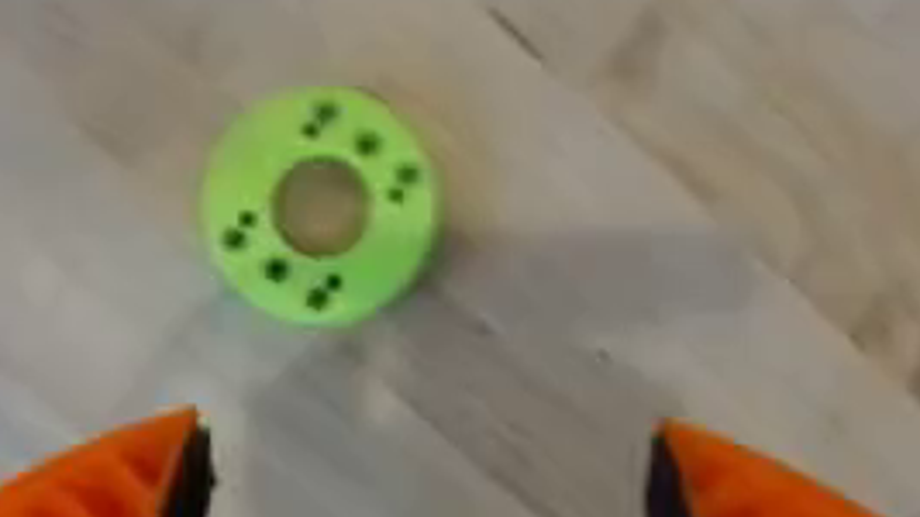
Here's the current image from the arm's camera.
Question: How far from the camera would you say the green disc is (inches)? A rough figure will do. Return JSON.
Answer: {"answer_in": 19}

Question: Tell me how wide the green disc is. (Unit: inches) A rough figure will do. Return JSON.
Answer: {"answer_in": 4}

